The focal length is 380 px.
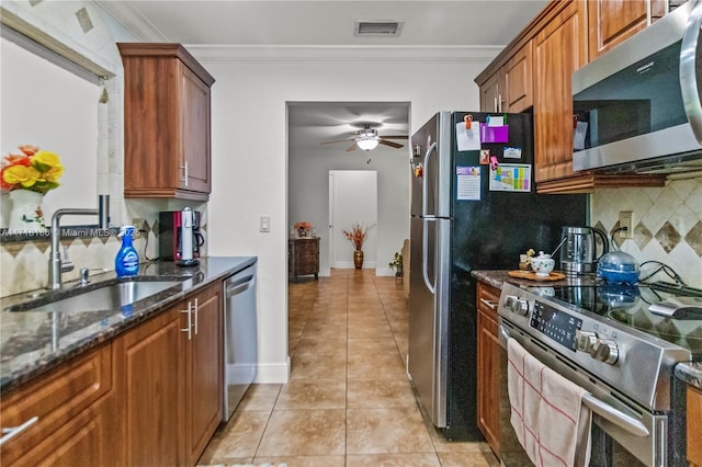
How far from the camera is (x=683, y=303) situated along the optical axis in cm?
128

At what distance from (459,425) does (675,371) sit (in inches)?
56.3

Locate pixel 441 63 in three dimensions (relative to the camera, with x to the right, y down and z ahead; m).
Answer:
(0.67, -1.26, 2.81)

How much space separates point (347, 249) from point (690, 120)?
767 cm

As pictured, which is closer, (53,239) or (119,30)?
(53,239)

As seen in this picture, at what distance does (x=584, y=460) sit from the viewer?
3.41 feet

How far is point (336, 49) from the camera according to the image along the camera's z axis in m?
2.73

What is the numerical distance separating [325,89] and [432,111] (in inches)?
32.3

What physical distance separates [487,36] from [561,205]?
4.30 ft

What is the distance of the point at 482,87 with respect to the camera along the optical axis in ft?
8.91

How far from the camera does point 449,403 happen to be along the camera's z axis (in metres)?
2.04

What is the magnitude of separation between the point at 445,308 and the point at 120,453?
1513mm

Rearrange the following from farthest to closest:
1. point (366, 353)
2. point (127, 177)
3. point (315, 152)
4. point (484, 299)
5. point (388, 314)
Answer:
point (315, 152), point (388, 314), point (366, 353), point (127, 177), point (484, 299)

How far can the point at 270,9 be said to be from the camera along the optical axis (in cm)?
224

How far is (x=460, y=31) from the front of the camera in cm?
251

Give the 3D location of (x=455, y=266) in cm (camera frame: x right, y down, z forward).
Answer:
(56, 18, 203)

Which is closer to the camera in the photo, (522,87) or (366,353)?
(522,87)

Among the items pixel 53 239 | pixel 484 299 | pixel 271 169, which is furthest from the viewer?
pixel 271 169

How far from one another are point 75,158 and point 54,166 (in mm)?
473

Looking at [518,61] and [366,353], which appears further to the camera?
[366,353]

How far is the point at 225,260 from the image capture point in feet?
8.55

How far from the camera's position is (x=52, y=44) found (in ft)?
5.80

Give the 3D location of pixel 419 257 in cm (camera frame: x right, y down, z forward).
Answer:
(43, 15, 237)
